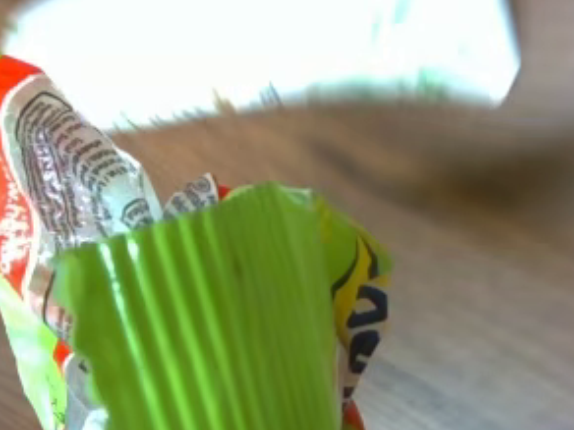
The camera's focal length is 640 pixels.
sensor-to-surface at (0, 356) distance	14.3 in
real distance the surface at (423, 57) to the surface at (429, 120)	0.8 in
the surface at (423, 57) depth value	8.3 in
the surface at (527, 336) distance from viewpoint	8.0 in
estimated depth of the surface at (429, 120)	8.4 in
